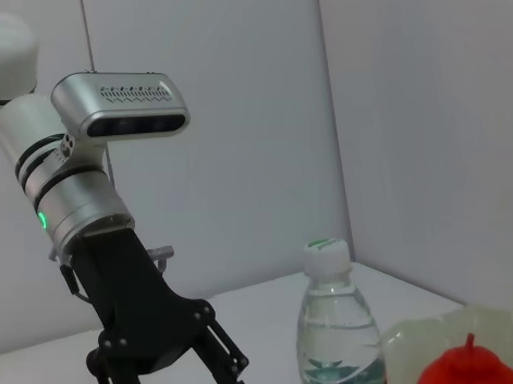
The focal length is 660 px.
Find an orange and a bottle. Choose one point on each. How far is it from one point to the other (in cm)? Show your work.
Orange: pixel (472, 368), depth ~ 48.9 cm
Bottle: pixel (332, 320), depth ~ 44.7 cm
Difference in the image plane ~ 11.8 cm
Depth difference = 48.9 - 44.7 = 4.2 cm
Distance = sqrt(difference in the image plane**2 + depth difference**2) = sqrt(11.8**2 + 4.2**2) = 12.5 cm
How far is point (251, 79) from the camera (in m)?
0.95
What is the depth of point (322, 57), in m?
0.99
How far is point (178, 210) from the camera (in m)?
0.92
